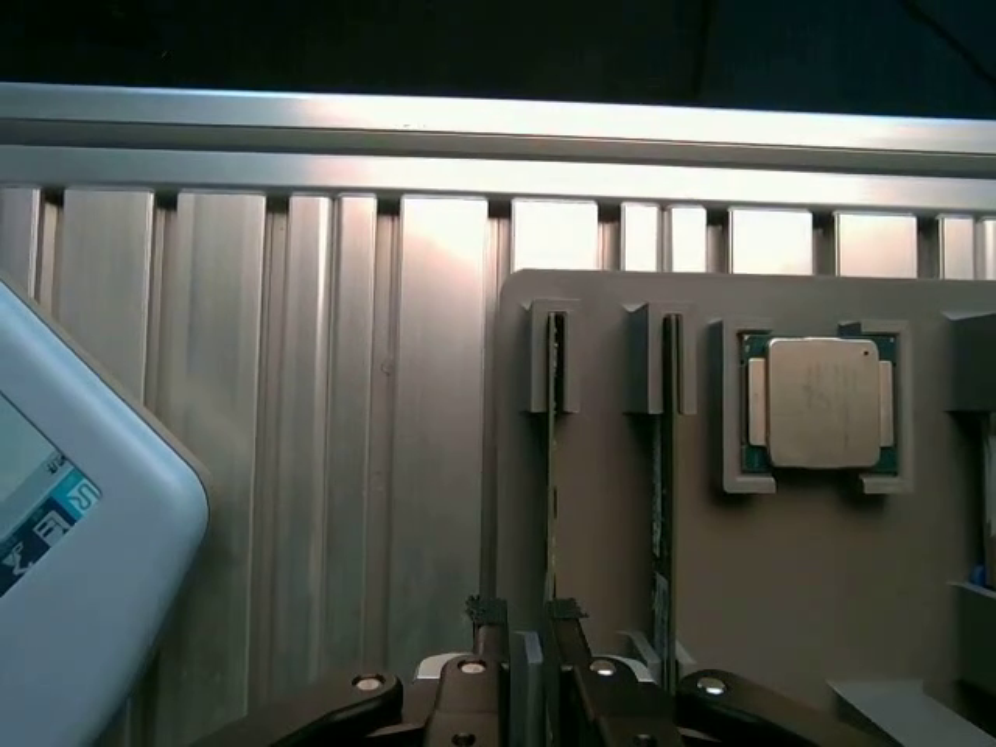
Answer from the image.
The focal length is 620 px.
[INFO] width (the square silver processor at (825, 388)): 3.8 cm
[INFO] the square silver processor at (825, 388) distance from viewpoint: 20.0 cm
